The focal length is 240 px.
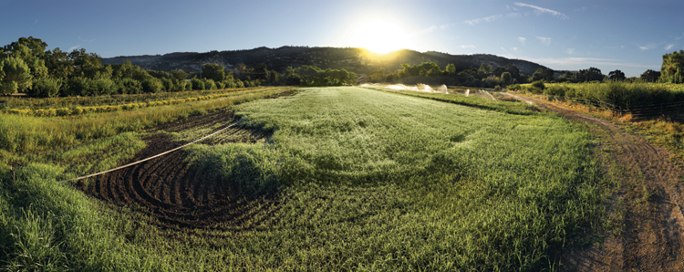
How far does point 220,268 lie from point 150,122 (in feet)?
42.3

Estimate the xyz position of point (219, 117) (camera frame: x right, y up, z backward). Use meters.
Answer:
(-7.73, 1.18, -15.36)

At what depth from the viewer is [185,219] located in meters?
4.42

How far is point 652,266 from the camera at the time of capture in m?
3.16

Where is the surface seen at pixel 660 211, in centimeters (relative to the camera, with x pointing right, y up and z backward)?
(559, -132, -427)

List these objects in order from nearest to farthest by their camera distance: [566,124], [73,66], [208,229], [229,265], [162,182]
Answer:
[229,265] < [208,229] < [162,182] < [566,124] < [73,66]

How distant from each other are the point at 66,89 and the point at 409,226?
120ft

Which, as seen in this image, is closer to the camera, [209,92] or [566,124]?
[566,124]

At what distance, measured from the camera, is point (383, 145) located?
8.56 metres

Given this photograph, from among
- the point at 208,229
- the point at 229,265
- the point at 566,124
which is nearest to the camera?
the point at 229,265

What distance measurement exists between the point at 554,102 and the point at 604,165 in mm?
26404

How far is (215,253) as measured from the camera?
346 cm

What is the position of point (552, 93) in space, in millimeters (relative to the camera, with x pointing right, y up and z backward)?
(26676, 5381, -30938)

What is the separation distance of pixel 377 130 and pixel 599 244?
7.96 metres

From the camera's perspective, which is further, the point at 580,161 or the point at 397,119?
the point at 397,119

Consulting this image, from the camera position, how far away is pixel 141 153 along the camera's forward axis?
7.79 metres

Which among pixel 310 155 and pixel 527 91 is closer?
pixel 310 155

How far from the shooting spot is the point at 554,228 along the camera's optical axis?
12.5 feet

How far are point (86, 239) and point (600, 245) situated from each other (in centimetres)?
718

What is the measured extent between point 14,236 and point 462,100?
26.9 meters

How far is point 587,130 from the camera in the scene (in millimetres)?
10492

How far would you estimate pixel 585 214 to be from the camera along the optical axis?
4.20 meters

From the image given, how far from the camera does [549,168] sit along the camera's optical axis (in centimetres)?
603
